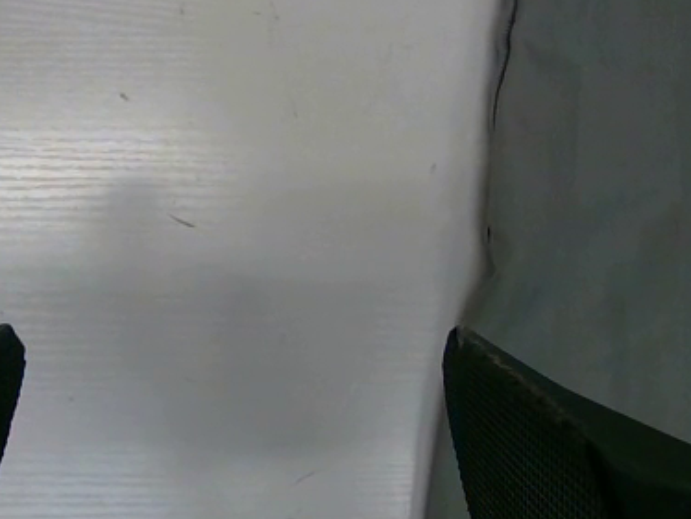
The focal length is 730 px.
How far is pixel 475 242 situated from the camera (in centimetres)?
34.2

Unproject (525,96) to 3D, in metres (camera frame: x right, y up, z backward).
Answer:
(0.080, 0.073, -0.336)

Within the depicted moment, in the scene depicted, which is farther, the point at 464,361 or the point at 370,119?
the point at 370,119

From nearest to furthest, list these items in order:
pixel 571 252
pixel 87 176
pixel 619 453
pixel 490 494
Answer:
1. pixel 619 453
2. pixel 490 494
3. pixel 87 176
4. pixel 571 252

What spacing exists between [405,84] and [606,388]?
170 millimetres

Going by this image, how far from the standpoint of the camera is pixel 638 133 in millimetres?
351

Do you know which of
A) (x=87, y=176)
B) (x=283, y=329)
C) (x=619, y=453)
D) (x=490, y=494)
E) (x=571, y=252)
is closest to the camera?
(x=619, y=453)

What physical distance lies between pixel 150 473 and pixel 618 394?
21.8 centimetres

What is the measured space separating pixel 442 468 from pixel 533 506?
0.249 meters

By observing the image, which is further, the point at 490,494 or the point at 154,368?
the point at 154,368

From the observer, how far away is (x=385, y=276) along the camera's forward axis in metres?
0.331

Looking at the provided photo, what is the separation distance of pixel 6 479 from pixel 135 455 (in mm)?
54

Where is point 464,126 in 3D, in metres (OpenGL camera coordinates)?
(0.053, 0.060, -0.337)

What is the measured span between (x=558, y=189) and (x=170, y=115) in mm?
178

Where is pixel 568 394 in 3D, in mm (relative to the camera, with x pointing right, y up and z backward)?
(32, -20, -110)

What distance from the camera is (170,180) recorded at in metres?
0.300

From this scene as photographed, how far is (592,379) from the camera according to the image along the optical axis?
35.3cm

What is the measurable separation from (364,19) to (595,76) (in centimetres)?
11.0

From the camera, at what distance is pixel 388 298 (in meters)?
0.332

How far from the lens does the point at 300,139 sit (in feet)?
1.035

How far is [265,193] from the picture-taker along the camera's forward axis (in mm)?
312

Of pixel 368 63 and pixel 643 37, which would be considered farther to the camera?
pixel 643 37

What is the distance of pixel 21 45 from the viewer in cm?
27.9
